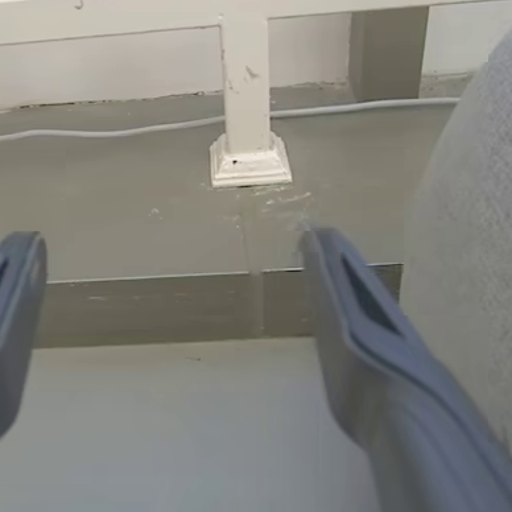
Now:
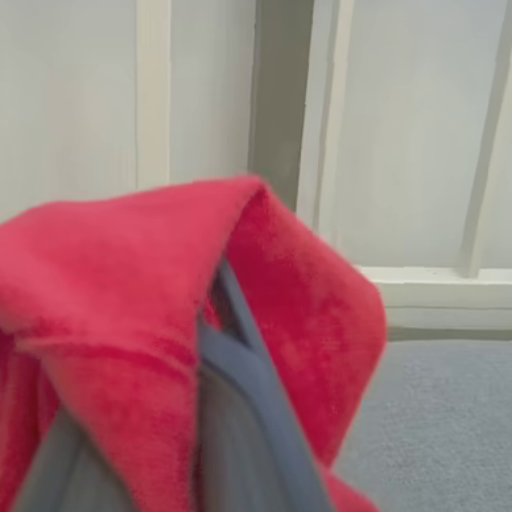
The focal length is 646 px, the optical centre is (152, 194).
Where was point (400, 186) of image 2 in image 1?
out of view
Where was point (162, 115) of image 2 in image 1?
out of view
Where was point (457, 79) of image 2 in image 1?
out of view
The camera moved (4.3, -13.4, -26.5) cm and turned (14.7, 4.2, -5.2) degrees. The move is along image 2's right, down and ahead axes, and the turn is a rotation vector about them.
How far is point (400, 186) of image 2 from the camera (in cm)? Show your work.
In image 1: out of view, so can't triangulate
Depth: about 98.9 cm
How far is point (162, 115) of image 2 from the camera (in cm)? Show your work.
In image 1: out of view, so can't triangulate
Depth: about 72.9 cm
